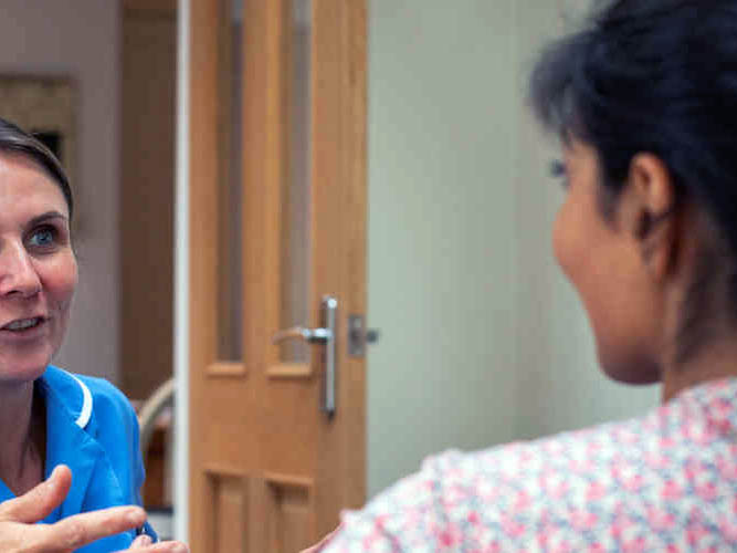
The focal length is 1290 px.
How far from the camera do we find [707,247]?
2.03ft

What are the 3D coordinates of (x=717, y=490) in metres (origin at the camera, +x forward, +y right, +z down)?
(0.59, 0.16, 0.10)

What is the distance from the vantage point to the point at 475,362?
3.84 m

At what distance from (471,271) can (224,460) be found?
1.12m

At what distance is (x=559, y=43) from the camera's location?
69 centimetres

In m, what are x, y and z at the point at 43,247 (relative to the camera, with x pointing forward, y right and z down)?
(1.35, -0.34, -0.03)

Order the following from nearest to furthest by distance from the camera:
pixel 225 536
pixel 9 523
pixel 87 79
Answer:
pixel 9 523 < pixel 225 536 < pixel 87 79

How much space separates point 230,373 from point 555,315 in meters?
1.09

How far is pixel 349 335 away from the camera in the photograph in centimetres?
251

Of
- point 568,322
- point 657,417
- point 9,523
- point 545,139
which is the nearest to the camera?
point 657,417

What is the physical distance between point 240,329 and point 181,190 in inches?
17.6

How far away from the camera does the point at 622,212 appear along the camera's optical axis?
636 millimetres

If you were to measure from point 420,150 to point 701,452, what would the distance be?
10.4ft

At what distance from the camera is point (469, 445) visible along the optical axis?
3808mm

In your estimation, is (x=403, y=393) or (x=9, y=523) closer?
(x=9, y=523)

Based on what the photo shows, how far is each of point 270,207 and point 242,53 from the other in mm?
415

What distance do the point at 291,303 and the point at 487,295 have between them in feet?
3.70

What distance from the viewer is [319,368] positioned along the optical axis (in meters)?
2.60

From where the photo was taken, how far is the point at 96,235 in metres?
5.82

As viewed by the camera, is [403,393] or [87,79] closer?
[403,393]

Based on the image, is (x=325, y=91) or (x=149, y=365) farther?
(x=149, y=365)

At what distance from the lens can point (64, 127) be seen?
5722 millimetres

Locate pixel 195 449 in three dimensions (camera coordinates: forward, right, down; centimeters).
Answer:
(316, -43, 43)
